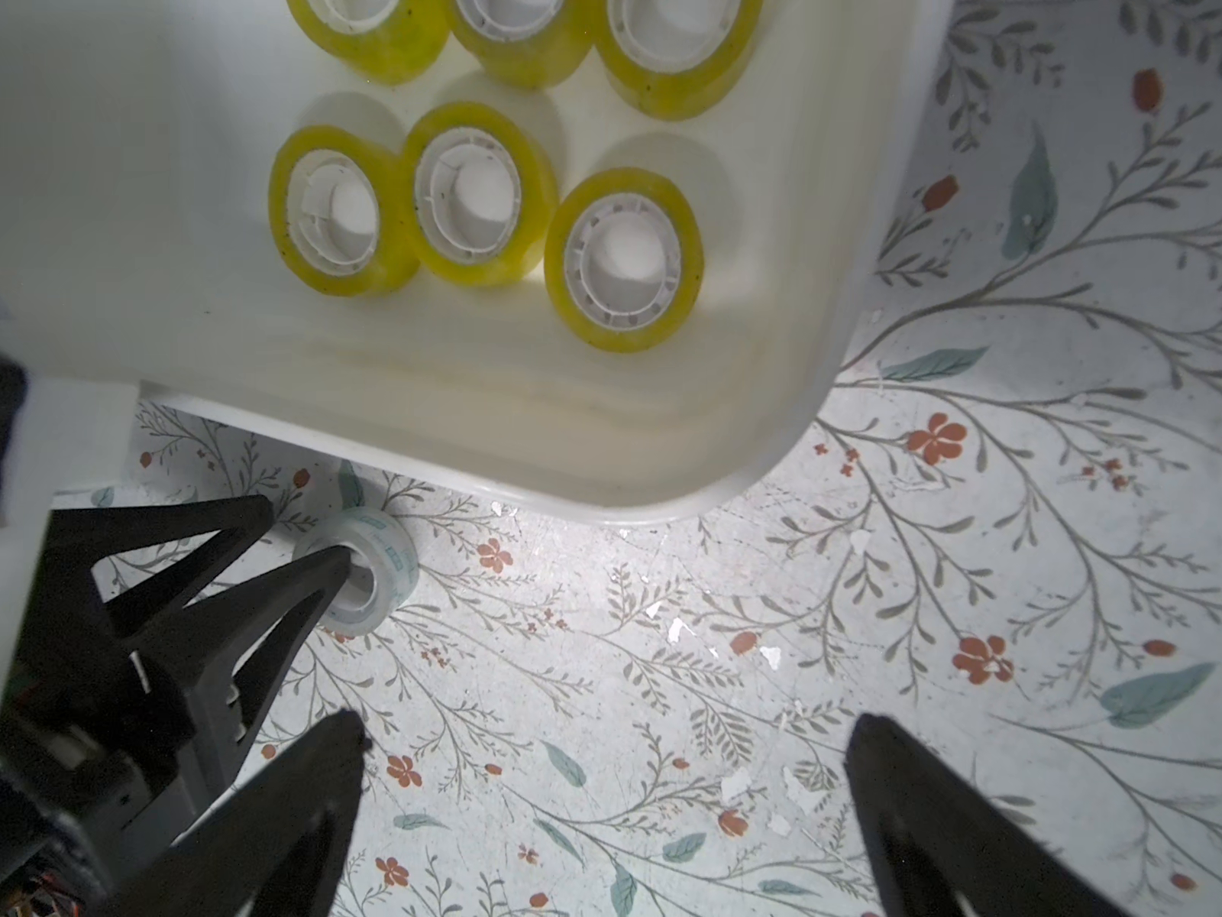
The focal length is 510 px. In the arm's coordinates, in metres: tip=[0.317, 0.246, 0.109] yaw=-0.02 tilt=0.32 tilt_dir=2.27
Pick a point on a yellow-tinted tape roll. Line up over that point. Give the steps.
Yellow-tinted tape roll: at (626, 294)
Going straight down, the gripper lands at: (675, 534)
Offset right in the image ≈ -0.019 m
Offset up in the image ≈ 0.080 m
Image right, in the arm's axes = (cos(yaw), sin(yaw)) = (cos(-0.02), sin(-0.02)) = (1.000, -0.020)
Image up, in the arm's axes = (-sin(yaw), cos(yaw)) = (0.020, 1.000)
Move = offset right × image right + offset up × image up = -0.019 × (1.000, -0.020) + 0.080 × (0.020, 1.000) = (-0.017, 0.080) m
Target = tip + move = (0.317, 0.246) + (-0.017, 0.080) = (0.300, 0.326) m
Distance to move = √((-0.017)² + 0.080²) = 0.082 m
Lined up before moving (within 0.02 m)? 0.082 ≥ 0.02, so no
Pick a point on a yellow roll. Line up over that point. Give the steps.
Yellow roll: at (386, 36)
Going straight down, the gripper lands at: (675, 534)
Offset right in the image ≈ -0.088 m
Offset up in the image ≈ 0.148 m
Image right, in the arm's axes = (cos(yaw), sin(yaw)) = (cos(-0.02), sin(-0.02)) = (1.000, -0.020)
Image up, in the arm's axes = (-sin(yaw), cos(yaw)) = (0.020, 1.000)
Move = offset right × image right + offset up × image up = -0.088 × (1.000, -0.020) + 0.148 × (0.020, 1.000) = (-0.085, 0.150) m
Target = tip + move = (0.317, 0.246) + (-0.085, 0.150) = (0.232, 0.396) m
Distance to move = √((-0.085)² + 0.150²) = 0.172 m
Lined up before moving (within 0.02 m)? 0.172 ≥ 0.02, so no
